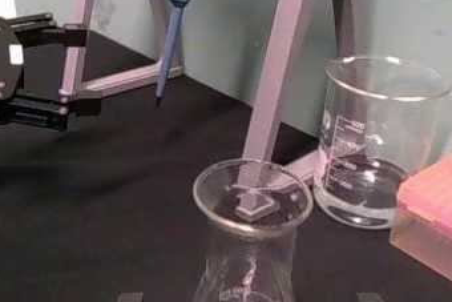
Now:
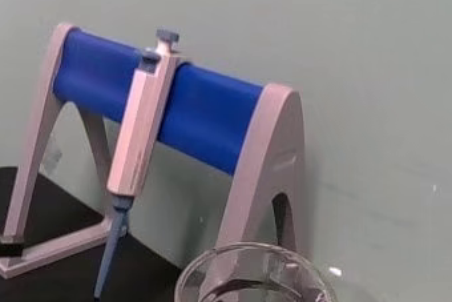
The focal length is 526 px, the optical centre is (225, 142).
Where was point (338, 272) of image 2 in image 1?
[394, 59]
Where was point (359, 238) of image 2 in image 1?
[419, 27]
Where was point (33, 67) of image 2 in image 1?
out of view
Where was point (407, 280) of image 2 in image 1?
out of view
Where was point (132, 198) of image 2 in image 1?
out of view
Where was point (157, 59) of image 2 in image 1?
out of view
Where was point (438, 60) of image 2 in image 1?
out of view
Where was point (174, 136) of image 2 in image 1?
out of view
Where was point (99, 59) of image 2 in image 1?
out of view
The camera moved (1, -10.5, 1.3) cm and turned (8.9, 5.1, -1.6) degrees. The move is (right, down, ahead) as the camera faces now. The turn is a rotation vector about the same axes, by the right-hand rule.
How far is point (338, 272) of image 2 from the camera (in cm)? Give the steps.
In image 1: (394, 59)
Lens distortion: small
Without the rotation = (394, 59) rotated by (-8.9, -5.1, 1.6) degrees = (343, 146)
Parallax in y = 146 - 272 = -126 px
Pixels from centre = 146 - 142 = 4 px
Depth = (focal length * move down - pixels from centre * move ahead) / parallax = (526 * (-10.5) - 4 * 1.3) / (-126) = (-5523 - 5.2) / (-126) = -5528.2 / (-126) = 43.9 cm
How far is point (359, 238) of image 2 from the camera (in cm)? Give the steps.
In image 1: (419, 27)
Lens distortion: small
Without the rotation = (419, 27) rotated by (-8.9, -5.1, 1.6) degrees = (366, 117)
Parallax in y = 117 - 238 = -121 px
Pixels from centre = 117 - 142 = -25 px
Depth = (focal length * move down - pixels from centre * move ahead) / parallax = (526 * (-10.5) - (-25) * 1.3) / (-121) = (-5523 - (-32.5)) / (-121) = -5490.5 / (-121) = 45.4 cm
